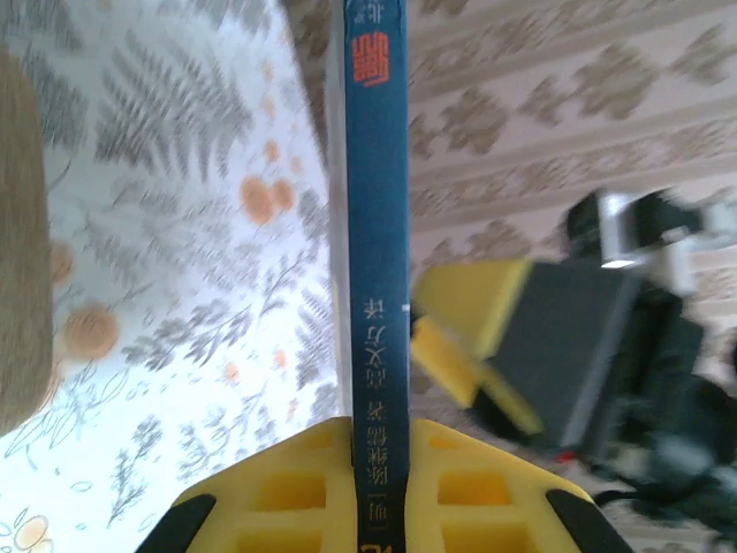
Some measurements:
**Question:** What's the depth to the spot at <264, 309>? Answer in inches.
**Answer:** 14.0

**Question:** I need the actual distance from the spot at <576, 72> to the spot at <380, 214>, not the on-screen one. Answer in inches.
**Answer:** 17.3

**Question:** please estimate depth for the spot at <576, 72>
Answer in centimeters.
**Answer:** 41.5

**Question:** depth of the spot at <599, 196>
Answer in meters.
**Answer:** 0.213

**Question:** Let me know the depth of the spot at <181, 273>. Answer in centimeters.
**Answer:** 28.4

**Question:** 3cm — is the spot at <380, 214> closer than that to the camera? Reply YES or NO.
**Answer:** NO

